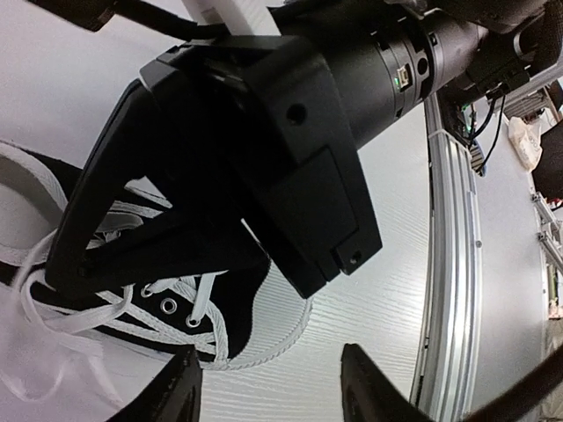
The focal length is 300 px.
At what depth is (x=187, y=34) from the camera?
0.077 m

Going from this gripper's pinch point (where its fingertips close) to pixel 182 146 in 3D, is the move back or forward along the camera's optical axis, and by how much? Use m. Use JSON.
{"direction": "back", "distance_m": 0.018}

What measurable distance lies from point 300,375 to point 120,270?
174 mm

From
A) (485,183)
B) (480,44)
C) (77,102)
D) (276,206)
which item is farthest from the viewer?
(485,183)

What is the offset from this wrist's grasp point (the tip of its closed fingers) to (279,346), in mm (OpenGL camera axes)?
(4, -35, -80)

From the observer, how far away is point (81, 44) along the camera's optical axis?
200 mm

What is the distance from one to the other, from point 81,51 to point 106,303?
0.213 meters

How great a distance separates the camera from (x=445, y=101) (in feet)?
1.435

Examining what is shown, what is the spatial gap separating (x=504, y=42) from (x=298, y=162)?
126 mm

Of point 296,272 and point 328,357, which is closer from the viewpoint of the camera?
point 296,272

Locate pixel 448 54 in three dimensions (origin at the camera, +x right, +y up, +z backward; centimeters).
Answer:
(6.9, 6.0, -9.4)

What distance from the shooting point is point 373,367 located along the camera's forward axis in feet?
0.245

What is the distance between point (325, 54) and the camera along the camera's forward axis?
7.6cm

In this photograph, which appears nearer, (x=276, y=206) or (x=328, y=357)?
(x=276, y=206)

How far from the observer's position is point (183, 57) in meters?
0.078

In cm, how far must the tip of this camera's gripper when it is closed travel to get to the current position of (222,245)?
4.3

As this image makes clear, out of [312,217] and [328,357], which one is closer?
[312,217]

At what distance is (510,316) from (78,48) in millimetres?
709

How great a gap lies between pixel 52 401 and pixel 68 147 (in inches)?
6.89

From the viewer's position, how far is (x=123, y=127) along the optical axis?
0.070 meters

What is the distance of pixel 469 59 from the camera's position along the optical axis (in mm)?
108

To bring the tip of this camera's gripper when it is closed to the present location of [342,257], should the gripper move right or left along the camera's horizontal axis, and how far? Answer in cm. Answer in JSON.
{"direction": "right", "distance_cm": 2.1}

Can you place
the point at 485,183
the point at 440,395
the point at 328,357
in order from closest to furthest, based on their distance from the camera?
the point at 328,357
the point at 440,395
the point at 485,183

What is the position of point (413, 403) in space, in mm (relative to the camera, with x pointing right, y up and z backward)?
(155, -219, -256)

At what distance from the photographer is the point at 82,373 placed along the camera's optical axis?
14.3cm

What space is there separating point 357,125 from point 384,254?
0.230m

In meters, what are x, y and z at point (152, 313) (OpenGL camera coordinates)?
(-0.061, -0.055, -0.138)
